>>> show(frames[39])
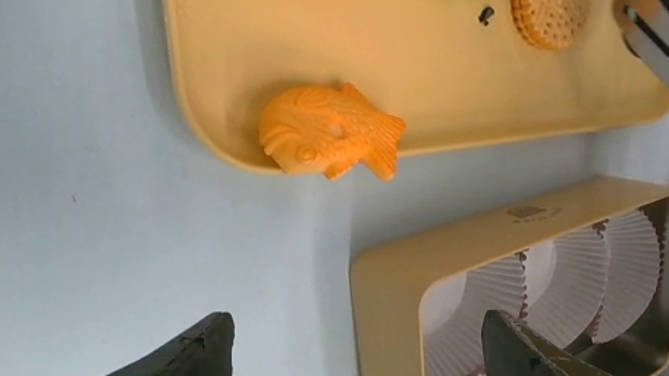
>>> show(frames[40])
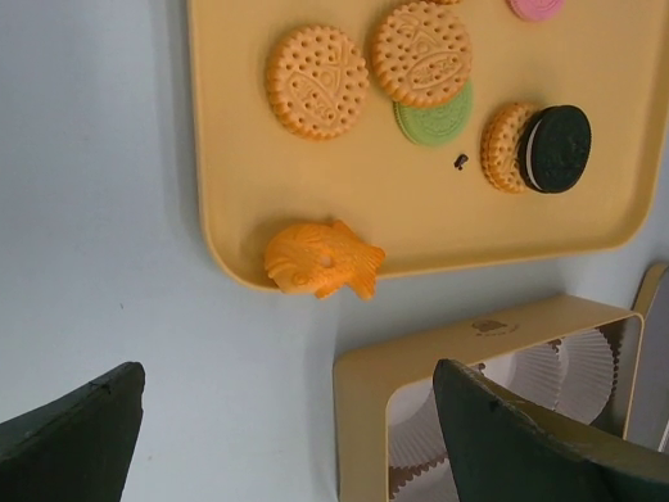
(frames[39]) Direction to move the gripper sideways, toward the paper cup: right.
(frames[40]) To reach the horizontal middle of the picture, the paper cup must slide left.
